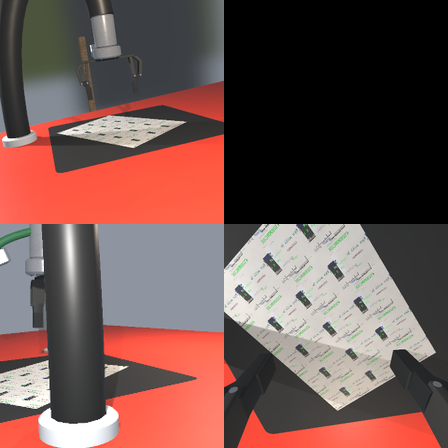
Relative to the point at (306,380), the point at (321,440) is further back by 7 centimetres.
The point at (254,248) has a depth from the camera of 17 centimetres.
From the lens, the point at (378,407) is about 29 centimetres away.
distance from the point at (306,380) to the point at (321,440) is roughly 18 centimetres
